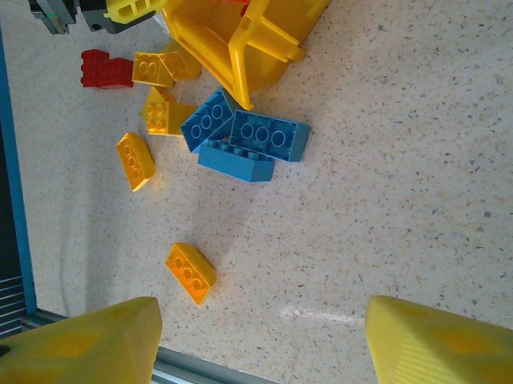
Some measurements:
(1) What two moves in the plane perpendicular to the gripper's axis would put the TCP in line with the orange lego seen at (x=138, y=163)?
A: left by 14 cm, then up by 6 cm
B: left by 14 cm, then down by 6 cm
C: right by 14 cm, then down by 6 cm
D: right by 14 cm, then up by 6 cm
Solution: B
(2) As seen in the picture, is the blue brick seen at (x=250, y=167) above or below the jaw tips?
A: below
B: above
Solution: B
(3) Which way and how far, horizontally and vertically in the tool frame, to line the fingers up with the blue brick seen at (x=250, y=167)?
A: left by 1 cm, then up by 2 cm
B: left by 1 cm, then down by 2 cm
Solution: B
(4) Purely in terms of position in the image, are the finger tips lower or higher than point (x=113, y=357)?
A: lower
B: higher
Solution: B
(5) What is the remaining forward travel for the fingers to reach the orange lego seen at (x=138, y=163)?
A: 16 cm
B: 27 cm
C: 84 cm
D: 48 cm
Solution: B
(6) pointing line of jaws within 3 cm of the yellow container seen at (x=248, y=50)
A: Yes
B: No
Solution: B
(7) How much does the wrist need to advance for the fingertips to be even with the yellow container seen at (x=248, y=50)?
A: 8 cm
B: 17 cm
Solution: B
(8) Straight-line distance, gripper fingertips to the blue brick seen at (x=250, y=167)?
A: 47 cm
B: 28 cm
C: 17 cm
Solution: C
